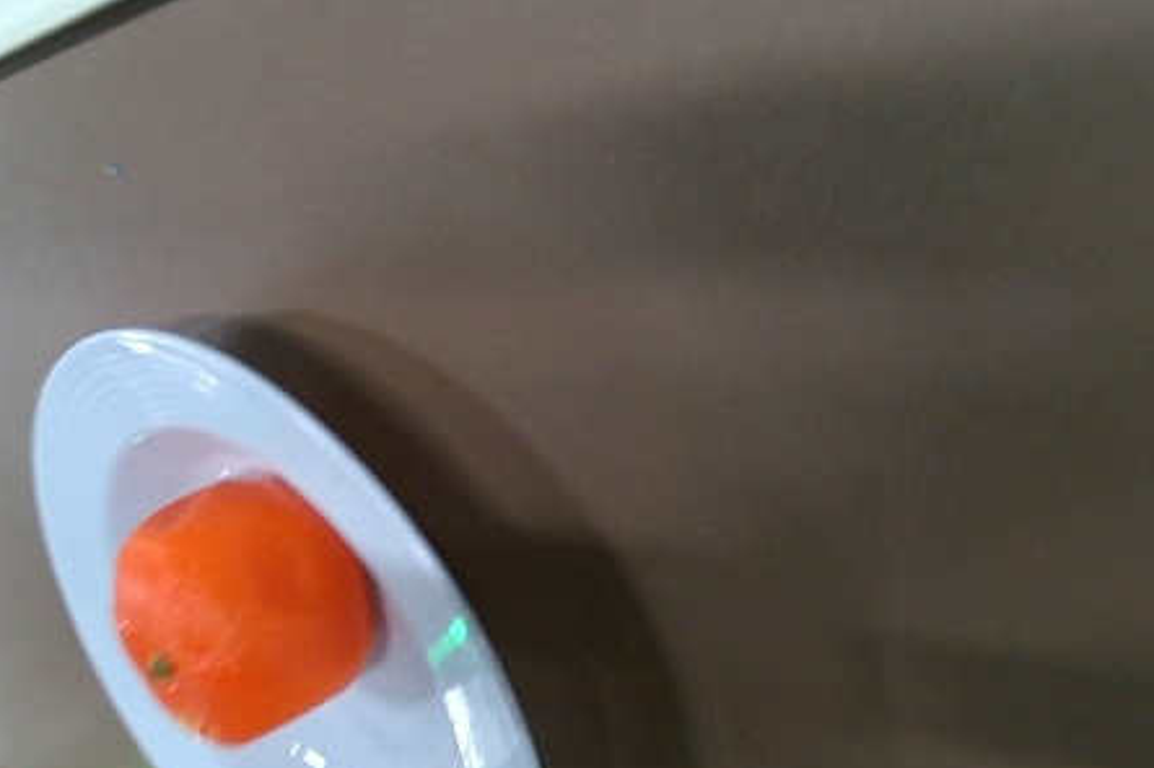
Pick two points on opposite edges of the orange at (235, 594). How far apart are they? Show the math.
Physical size ≈ 6.8 cm
Edges: (174, 503), (311, 708)
Size in the image = √((311 − 174)² + (708 − 503)²) = 247 px
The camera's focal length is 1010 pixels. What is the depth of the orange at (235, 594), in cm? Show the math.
Distance = focal length × physical size / size in the image = 1010 × 6.8 / 247 = 27.8 cm
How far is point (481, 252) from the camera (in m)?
0.22
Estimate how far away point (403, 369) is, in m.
0.25
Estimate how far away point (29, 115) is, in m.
0.31
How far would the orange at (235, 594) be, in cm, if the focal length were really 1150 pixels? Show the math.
Distance = focal length × physical size / size in the image = 1150 × 6.8 / 247 = 31.7 cm
